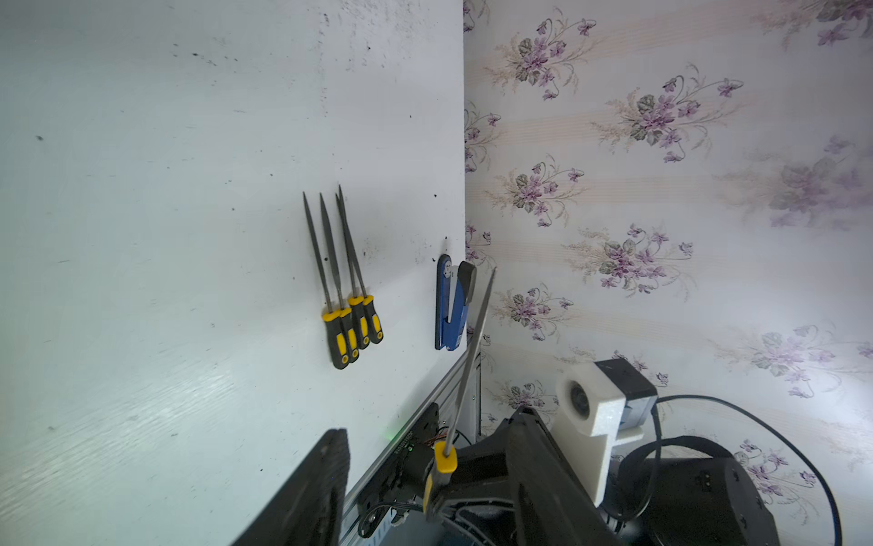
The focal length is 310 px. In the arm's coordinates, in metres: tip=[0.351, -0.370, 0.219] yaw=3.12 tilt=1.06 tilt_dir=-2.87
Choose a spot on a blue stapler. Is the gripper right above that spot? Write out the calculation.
Blue stapler: at (456, 277)
Where the gripper would land: (152, 316)
Error right in the image ≈ 0.389 m
Error up in the image ≈ -0.055 m, after correcting for the viewing angle (in raw pixels, the point is above the landing spot)
Image right, in the arm's axes = (cos(yaw), sin(yaw)) = (cos(3.12), sin(3.12)) = (-1.000, 0.022)
Image up, in the arm's axes = (-sin(yaw), cos(yaw)) = (-0.022, -1.000)
Move = error right × image right + error up × image up = 0.389 × (-1.000, 0.022) + (-0.055) × (-0.022, -1.000) = (-0.388, 0.064) m
New position = tip + move = (0.351, -0.370) + (-0.388, 0.064) = (-0.037, -0.306) m
Distance to move = √((-0.388)² + 0.064²) = 0.393 m
Lined up (within 0.02 m)? 0.393 ≥ 0.02, so no
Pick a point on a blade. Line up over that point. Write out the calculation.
Blade: at (304, 199)
Where the gripper would land: (152, 316)
Error right in the image ≈ 0.122 m
Error up in the image ≈ 0.069 m
Image right, in the arm's axes = (cos(yaw), sin(yaw)) = (cos(3.12), sin(3.12)) = (-1.000, 0.022)
Image up, in the arm's axes = (-sin(yaw), cos(yaw)) = (-0.022, -1.000)
Move = error right × image right + error up × image up = 0.122 × (-1.000, 0.022) + 0.069 × (-0.022, -1.000) = (-0.124, -0.066) m
New position = tip + move = (0.351, -0.370) + (-0.124, -0.066) = (0.227, -0.436) m
Distance to move = √((-0.124)² + (-0.066)²) = 0.140 m
Lined up before the move (within 0.02 m)? 0.140 ≥ 0.02, so no
